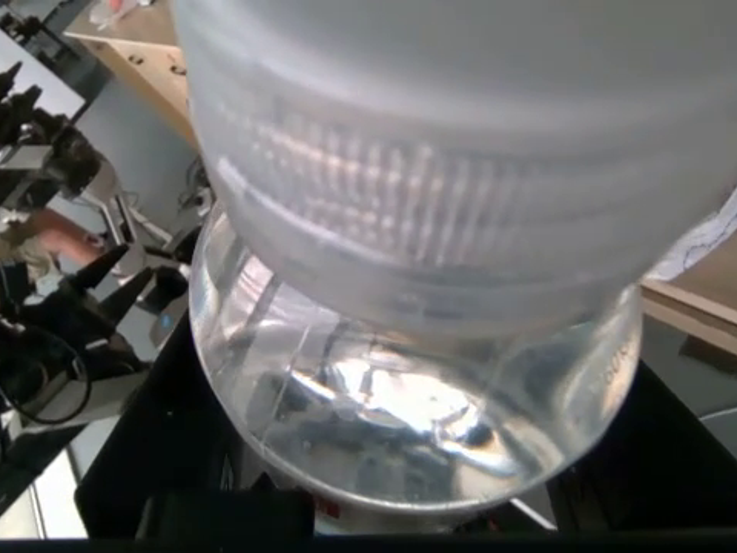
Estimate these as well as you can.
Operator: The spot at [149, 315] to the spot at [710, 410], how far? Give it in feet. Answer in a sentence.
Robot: The distance separating the spot at [149, 315] and the spot at [710, 410] is roughly 5.7 ft.
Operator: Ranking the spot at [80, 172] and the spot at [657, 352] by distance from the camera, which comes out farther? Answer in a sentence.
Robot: In this photo, of the spot at [80, 172] and the spot at [657, 352], the more distant one is the spot at [80, 172].
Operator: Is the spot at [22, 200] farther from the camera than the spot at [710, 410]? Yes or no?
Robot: yes
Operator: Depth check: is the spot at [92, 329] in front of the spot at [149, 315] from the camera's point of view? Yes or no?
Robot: yes
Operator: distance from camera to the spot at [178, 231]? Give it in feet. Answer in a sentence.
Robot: The range from the camera to the spot at [178, 231] is 7.2 ft.
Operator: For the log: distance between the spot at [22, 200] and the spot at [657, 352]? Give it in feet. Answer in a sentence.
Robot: In the real scene, the spot at [22, 200] and the spot at [657, 352] are separated by 5.6 ft, point to point.
